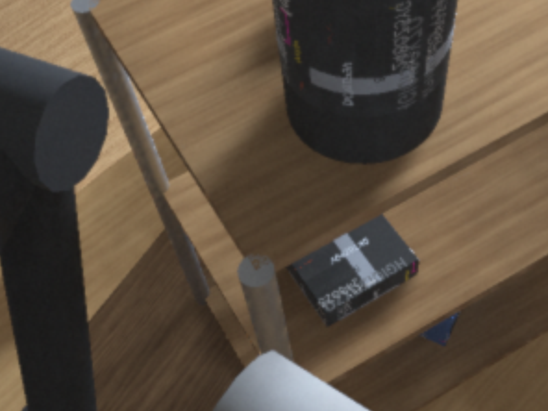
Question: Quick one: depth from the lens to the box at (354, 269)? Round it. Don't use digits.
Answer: Sixty centimetres

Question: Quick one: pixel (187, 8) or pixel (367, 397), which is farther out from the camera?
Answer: Pixel (367, 397)

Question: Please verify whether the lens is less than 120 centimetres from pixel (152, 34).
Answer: Yes

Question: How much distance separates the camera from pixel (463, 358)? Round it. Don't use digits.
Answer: Eighty centimetres

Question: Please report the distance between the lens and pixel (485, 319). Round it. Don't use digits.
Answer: Eighty-two centimetres

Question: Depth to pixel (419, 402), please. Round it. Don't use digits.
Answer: Seventy-eight centimetres

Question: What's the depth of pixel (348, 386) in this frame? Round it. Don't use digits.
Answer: Seventy-nine centimetres

